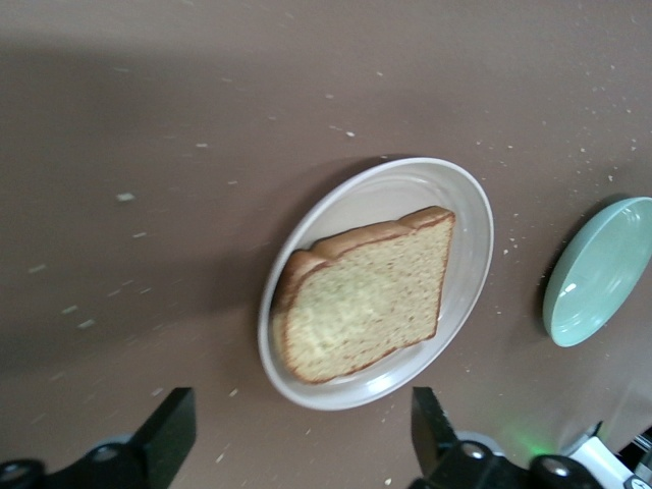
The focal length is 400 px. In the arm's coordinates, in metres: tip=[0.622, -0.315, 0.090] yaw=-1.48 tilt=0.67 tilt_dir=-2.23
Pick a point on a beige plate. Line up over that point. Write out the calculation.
Beige plate: at (464, 205)
Where the gripper would land: (228, 281)
Error right in the image ≈ 0.178 m
Error up in the image ≈ 0.015 m
Image right, in the arm's axes = (cos(yaw), sin(yaw)) = (cos(-1.48), sin(-1.48)) = (0.091, -0.996)
Image up, in the arm's axes = (-sin(yaw), cos(yaw)) = (0.996, 0.091)
Move = error right · image right + error up · image up = 0.178 · (0.091, -0.996) + 0.015 · (0.996, 0.091) = (0.031, -0.176) m
Goal = tip + move = (0.622, -0.315) + (0.031, -0.176) = (0.653, -0.491) m
Length of the move = √(0.031² + (-0.176)²) = 0.179 m
Lined up to begin with (within 0.02 m)? 0.179 ≥ 0.02, so no
